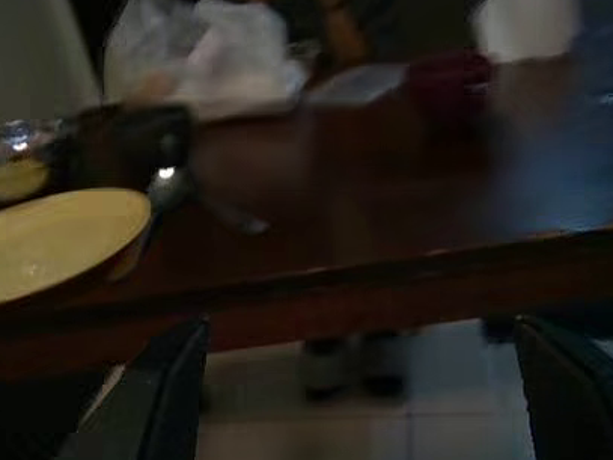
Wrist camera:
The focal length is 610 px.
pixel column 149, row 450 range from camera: 7.2 centimetres.
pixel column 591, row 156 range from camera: 46.5 centimetres.
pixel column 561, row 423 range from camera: 8.9 centimetres.
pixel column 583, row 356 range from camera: 8.9 centimetres.
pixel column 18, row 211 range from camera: 56.2 centimetres.
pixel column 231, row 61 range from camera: 74.8 centimetres.
